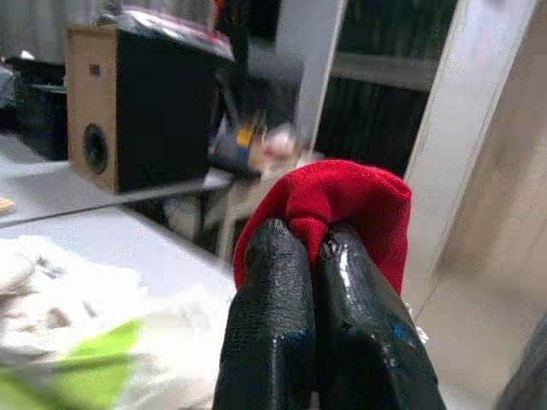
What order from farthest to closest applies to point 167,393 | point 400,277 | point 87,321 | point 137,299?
point 137,299
point 87,321
point 167,393
point 400,277

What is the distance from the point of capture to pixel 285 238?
77mm

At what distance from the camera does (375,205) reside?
88 mm

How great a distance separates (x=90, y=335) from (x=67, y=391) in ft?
0.14

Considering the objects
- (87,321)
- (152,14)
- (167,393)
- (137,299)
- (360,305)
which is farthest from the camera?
(152,14)

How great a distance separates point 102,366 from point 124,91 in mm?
644

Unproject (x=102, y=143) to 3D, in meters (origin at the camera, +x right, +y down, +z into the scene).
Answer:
(-0.403, -0.142, 0.802)

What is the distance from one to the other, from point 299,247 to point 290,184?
18 millimetres

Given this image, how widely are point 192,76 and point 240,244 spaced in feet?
2.77

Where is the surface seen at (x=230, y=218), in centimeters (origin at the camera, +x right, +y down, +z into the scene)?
(-14.3, 4.3, 110.5)

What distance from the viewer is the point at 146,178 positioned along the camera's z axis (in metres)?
0.85

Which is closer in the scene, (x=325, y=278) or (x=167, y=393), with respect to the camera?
(x=325, y=278)

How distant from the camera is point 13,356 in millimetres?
288

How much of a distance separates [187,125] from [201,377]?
73.4 centimetres

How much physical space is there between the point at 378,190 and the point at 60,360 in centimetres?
29.5

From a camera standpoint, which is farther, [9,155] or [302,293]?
[9,155]

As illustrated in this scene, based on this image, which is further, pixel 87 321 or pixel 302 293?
pixel 87 321

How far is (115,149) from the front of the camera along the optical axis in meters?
0.77

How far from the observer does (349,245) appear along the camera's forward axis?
7.7cm

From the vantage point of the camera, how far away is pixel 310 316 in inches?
2.42

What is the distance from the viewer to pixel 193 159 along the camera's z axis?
3.089 feet

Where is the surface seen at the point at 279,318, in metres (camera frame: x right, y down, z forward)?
(0.001, 0.019, 0.058)

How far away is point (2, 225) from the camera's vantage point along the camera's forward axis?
0.60 m
